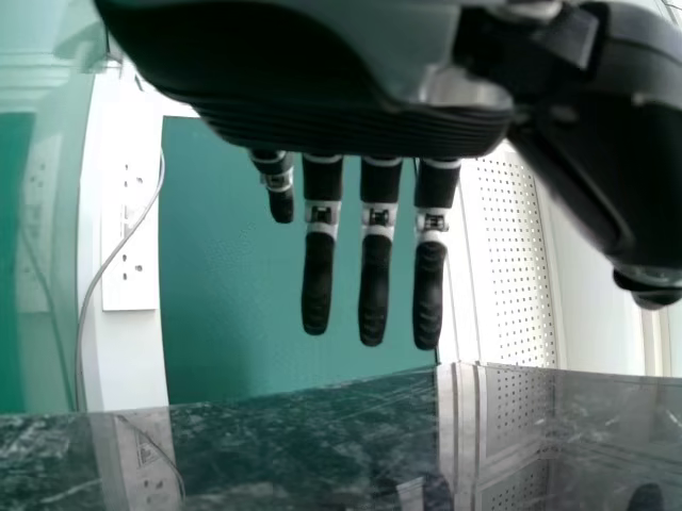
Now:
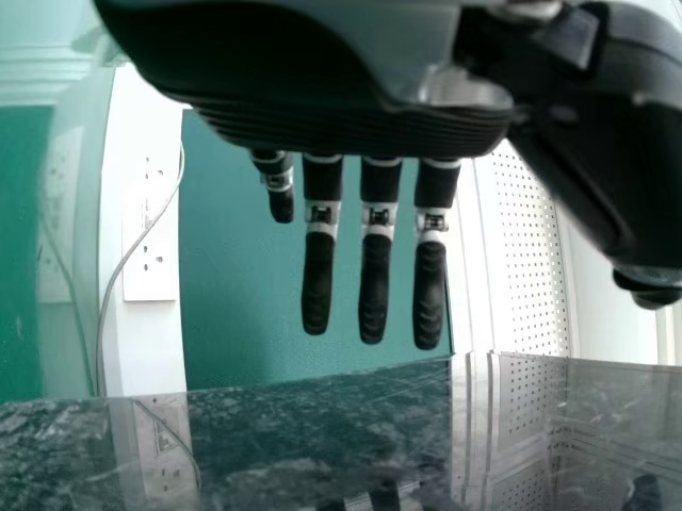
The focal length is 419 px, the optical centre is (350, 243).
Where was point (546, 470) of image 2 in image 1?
[516, 499]
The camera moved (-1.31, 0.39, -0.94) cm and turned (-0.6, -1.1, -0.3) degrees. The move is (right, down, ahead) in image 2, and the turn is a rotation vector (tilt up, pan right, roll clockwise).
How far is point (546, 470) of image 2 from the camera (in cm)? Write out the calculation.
Same point in image 1: (516, 499)
Lens distortion: too large to triangulate
Depth by eye ≈ 13.1 cm
